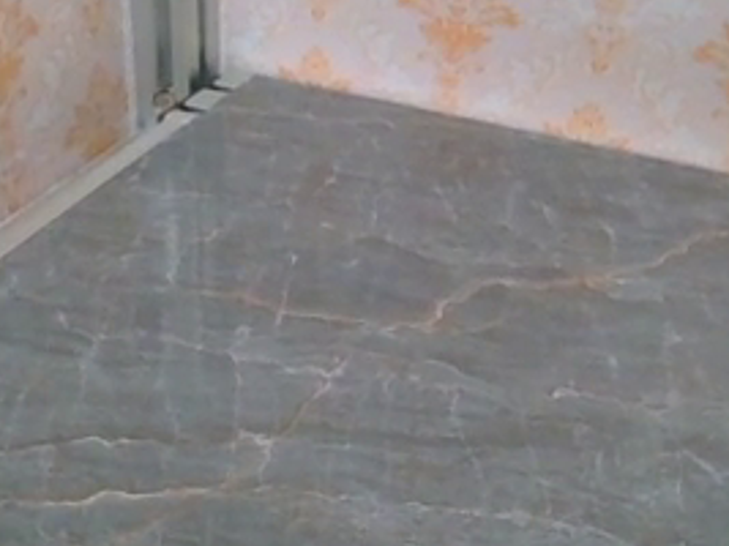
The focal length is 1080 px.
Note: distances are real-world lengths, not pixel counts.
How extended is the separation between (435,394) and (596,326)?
0.067 metres

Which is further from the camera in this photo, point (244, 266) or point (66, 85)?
point (66, 85)

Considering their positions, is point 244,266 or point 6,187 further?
point 6,187

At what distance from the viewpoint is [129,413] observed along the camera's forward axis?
30.5 centimetres

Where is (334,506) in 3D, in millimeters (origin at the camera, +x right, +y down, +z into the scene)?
(-8, 60, 277)

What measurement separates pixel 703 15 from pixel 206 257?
9.87 inches

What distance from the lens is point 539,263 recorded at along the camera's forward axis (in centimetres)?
38.5

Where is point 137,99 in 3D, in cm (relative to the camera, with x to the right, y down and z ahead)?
(-11.4, -8.7, 54.2)

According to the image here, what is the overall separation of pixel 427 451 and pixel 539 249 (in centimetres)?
12.2

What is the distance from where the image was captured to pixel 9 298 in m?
0.351

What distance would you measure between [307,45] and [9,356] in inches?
10.91

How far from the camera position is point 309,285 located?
1.200 ft

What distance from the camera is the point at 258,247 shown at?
38.6cm

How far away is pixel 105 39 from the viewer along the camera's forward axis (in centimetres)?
51.6

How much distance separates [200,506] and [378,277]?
121 millimetres

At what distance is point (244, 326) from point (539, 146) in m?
0.185

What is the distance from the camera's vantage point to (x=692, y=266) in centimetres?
38.9

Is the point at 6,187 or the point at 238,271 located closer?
the point at 238,271

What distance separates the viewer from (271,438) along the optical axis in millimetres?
298

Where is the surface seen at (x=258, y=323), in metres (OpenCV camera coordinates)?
(-0.034, 0.016, 0.345)

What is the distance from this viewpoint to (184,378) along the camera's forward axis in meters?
0.320
